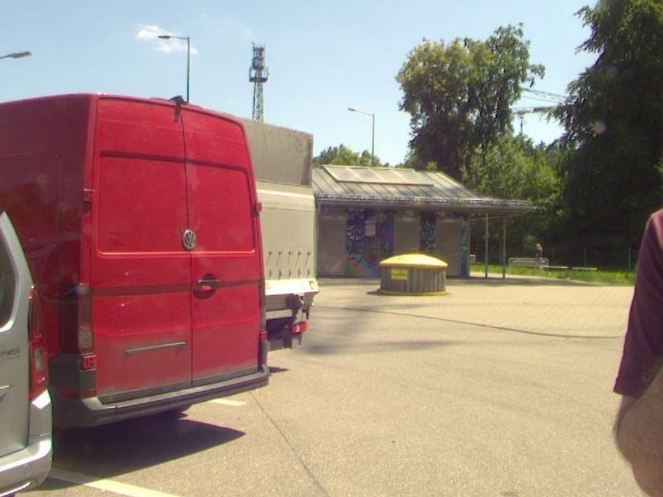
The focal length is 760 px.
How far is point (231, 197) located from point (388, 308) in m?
12.6

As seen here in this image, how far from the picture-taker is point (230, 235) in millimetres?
5893

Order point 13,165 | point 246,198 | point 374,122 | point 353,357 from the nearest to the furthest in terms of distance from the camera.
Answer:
point 13,165, point 246,198, point 353,357, point 374,122

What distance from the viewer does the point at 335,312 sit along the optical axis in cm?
1744

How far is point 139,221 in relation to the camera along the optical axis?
5.18 meters

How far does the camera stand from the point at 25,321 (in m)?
3.89

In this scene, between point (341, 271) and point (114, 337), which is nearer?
point (114, 337)

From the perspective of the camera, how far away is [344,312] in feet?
57.1

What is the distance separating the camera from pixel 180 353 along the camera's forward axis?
5.43m

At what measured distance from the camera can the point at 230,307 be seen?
19.1ft

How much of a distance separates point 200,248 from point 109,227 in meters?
0.81

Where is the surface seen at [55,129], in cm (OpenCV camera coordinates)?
(-187, -77, 508)

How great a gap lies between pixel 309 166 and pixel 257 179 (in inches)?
131

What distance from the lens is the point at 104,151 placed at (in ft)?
16.3

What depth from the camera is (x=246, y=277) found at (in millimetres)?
6020

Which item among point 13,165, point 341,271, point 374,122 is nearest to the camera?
point 13,165

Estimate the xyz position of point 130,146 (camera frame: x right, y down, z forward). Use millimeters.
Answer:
(-1380, -672, 5137)

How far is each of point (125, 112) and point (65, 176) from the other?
23.1 inches

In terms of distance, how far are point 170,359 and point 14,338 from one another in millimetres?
1671

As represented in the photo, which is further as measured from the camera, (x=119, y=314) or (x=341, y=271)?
(x=341, y=271)

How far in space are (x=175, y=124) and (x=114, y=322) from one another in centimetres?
146

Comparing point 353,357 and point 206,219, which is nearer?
point 206,219

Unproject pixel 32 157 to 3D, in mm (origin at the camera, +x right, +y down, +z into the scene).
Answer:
(-2069, -605, 5175)
